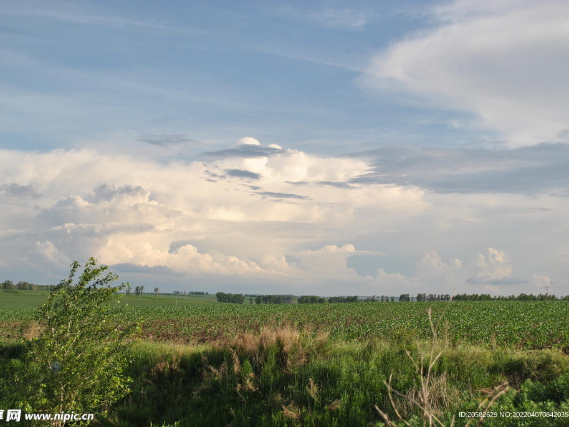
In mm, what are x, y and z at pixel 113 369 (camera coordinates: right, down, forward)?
(-4973, 4551, 12338)

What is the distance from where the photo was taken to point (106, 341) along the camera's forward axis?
12.6 metres

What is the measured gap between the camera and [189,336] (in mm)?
32214

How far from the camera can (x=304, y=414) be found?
41.0 ft

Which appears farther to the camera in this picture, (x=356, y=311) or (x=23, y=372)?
(x=356, y=311)

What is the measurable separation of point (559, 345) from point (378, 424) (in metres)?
17.8

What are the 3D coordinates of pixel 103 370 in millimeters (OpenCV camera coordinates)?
(-5158, 4480, 12048)

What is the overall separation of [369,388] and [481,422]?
407 inches

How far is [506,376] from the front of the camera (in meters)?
14.4

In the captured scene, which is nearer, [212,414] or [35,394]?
[35,394]

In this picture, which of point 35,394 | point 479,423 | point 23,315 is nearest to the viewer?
point 479,423

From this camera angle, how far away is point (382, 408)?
12275 millimetres

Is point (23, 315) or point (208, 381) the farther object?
point (23, 315)

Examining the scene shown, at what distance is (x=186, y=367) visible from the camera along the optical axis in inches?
708

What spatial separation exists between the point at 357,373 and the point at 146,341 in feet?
53.7

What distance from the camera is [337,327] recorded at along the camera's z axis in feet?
113

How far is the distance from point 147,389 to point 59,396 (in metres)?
5.20

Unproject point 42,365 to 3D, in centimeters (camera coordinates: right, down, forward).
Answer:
(-659, 416, 1153)

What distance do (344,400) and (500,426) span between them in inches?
204

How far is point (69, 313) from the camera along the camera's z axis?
1173 centimetres

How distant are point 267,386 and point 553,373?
9.38 metres

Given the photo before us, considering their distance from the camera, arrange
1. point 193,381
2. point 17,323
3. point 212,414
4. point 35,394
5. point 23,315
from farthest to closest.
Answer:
point 23,315 → point 17,323 → point 193,381 → point 212,414 → point 35,394

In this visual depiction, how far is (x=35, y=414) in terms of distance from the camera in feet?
38.2
